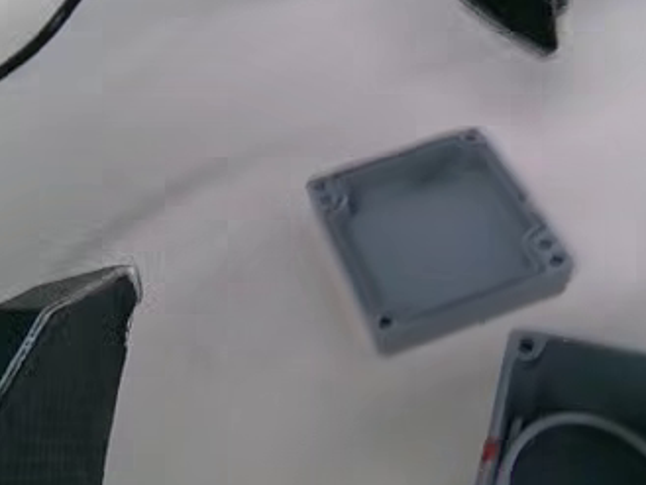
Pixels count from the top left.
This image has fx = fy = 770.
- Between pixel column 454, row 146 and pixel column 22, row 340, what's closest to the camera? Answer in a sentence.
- The closer one is pixel column 22, row 340.
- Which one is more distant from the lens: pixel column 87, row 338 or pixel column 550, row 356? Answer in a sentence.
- Pixel column 550, row 356 is deeper.
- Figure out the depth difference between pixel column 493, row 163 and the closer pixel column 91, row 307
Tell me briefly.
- Just about 20.0 centimetres.
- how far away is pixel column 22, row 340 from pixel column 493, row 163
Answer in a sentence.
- The distance is about 23.7 centimetres.
